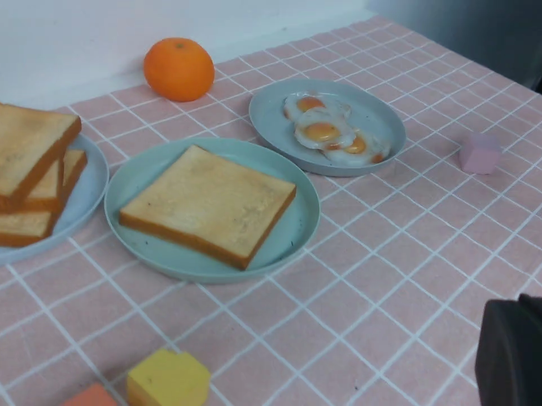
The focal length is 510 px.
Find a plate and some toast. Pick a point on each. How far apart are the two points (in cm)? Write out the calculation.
Plate: at (181, 263), depth ≈ 41.2 cm
Toast: at (214, 203), depth ≈ 45.1 cm
Offset across the image ≈ 5.2 cm
Depth offset = 45.1 - 41.2 = 3.9 cm
Total distance = √(offset across the image² + depth offset²) = √(5.2² + 3.9²) = 6.5 cm
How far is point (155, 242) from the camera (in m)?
0.42
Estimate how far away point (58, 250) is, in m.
0.40
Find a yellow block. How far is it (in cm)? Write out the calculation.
Location: (169, 381)
Edge pixels: (127, 377), (209, 377)
Apparent size = 209 - 127 = 82 px
True size ≈ 4.8 cm
Distance from the camera = focal length × true size / apparent size = 510 × 4.8 / 82 = 29.9 cm
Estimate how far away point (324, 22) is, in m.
0.85
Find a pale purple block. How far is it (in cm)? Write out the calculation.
Location: (480, 153)
Edge pixels: (475, 173), (484, 134)
Apparent size = √((484 - 475)² + (173 - 134)²) = 40 px
True size ≈ 4.7 cm
Distance from the camera = focal length × true size / apparent size = 510 × 4.7 / 40 = 59.9 cm
